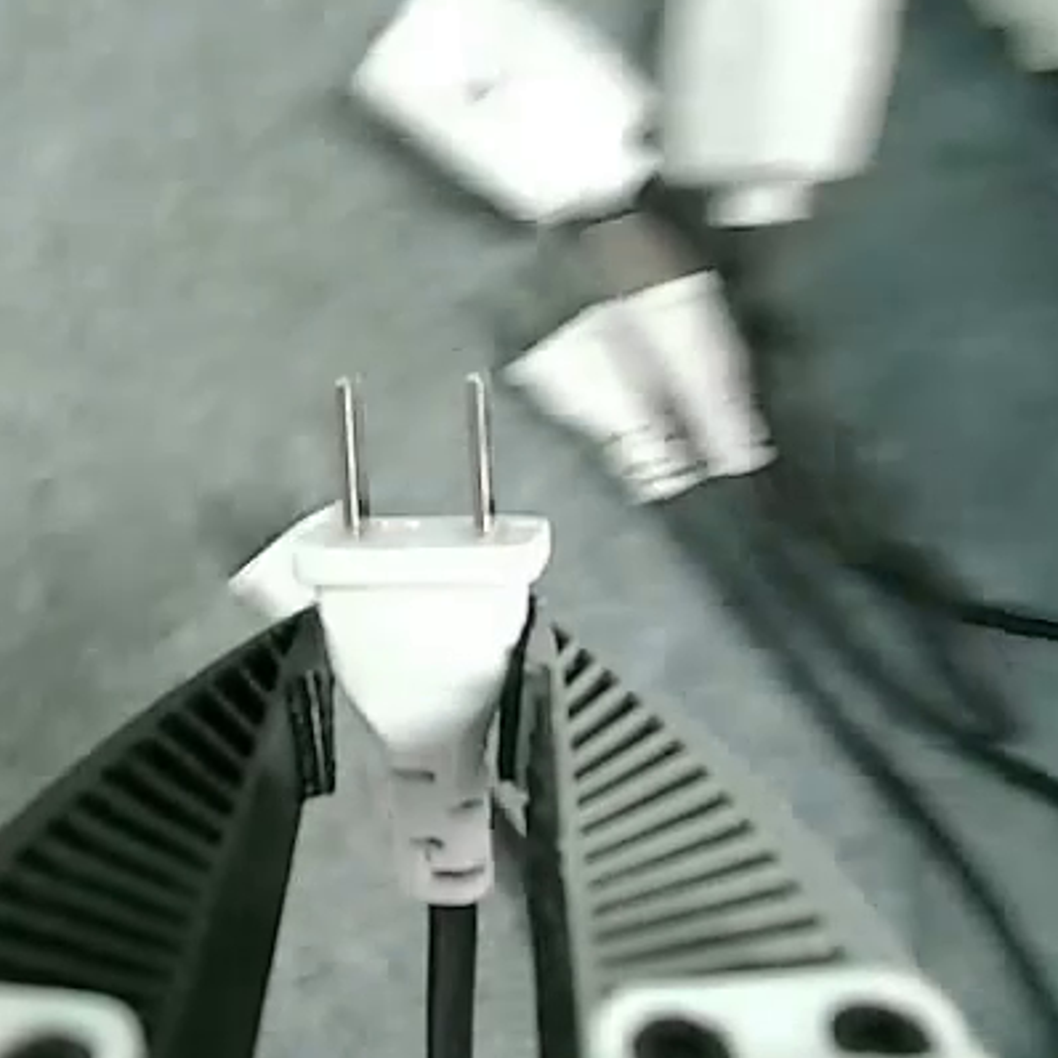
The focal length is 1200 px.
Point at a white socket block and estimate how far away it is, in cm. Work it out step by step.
Location: (519, 99)
Edges: (404, 9), (636, 191)
Apparent size = sqrt((636 - 404)^2 + (191 - 9)^2) = 295 px
Actual size ≈ 5.6 cm
Distance from the camera = focal length * actual size / apparent size = 1200 * 5.6 / 295 = 22.8 cm
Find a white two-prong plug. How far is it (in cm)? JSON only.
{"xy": [418, 596], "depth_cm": 12.9}
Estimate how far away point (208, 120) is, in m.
0.26
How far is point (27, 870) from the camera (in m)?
0.09
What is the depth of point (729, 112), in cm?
20.8
